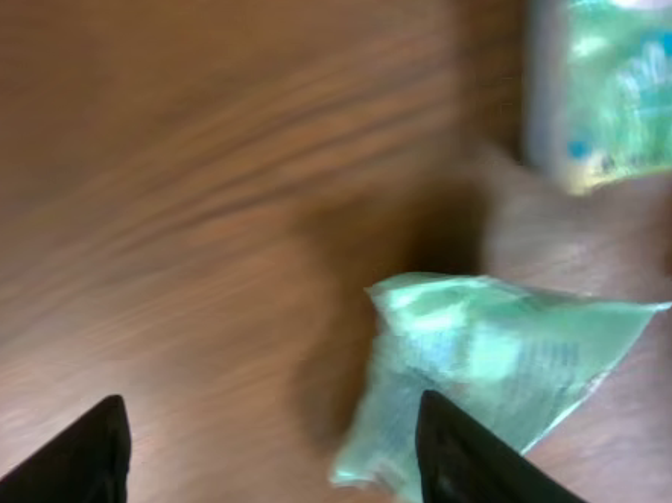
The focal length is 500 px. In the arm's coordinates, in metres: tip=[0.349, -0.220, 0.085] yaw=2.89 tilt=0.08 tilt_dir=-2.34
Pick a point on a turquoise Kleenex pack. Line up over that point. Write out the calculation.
Turquoise Kleenex pack: pixel (642, 32)
Going straight down, the gripper lands at: (265, 237)
Error right in the image ≈ 0.102 m
Error up in the image ≈ 0.073 m
Image right, in the arm's axes = (cos(yaw), sin(yaw)) = (cos(2.89), sin(2.89)) = (-0.969, 0.249)
Image up, in the arm's axes = (-sin(yaw), cos(yaw)) = (-0.249, -0.969)
Move = error right · image right + error up · image up = 0.102 · (-0.969, 0.249) + 0.073 · (-0.249, -0.969) = (-0.117, -0.045) m
Target = tip + move = (0.349, -0.220) + (-0.117, -0.045) = (0.232, -0.265) m
Length of the move = √((-0.117)² + (-0.045)²) = 0.125 m
Lined up before the move (within 0.02 m)? 0.125 ≥ 0.02, so no
